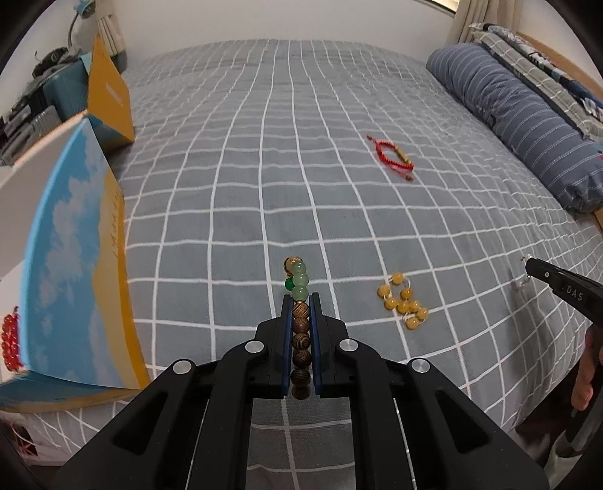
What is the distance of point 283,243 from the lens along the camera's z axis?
20.1cm

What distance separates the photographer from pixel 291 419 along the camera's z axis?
0.124m

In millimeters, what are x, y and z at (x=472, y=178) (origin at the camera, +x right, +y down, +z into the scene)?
(288, -116, 295)

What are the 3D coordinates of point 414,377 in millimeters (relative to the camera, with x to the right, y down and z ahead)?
(37, 42, 60)

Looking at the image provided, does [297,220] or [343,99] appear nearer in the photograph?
[297,220]

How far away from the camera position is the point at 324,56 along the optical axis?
2.163ft

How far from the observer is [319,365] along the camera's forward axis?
7.3cm

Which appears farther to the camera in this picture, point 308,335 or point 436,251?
point 436,251

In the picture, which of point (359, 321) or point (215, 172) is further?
point (215, 172)

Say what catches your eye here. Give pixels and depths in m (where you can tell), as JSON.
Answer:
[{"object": "bed", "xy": [339, 113], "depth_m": 0.378}, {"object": "wooden-bead bracelet", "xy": [300, 328]}, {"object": "red cord bracelet", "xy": [394, 156]}, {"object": "yellow bead bracelet", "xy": [403, 303]}, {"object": "open box", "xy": [75, 245]}]

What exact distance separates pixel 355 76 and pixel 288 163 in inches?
23.11

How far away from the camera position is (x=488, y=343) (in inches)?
5.90

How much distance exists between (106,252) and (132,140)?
295 mm

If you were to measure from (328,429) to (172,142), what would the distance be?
0.397 metres

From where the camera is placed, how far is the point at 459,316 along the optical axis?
6.64 inches

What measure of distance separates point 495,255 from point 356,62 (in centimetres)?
84.9

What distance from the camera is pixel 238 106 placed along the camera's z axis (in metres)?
0.379

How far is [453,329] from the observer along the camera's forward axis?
16.1cm
